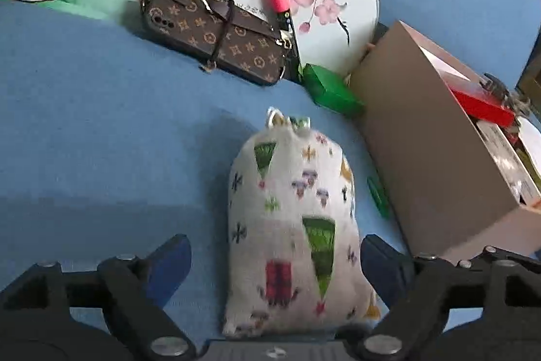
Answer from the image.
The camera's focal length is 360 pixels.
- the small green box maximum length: 7.9 cm
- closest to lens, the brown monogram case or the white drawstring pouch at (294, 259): the white drawstring pouch
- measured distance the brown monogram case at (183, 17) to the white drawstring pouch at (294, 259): 23.2 cm
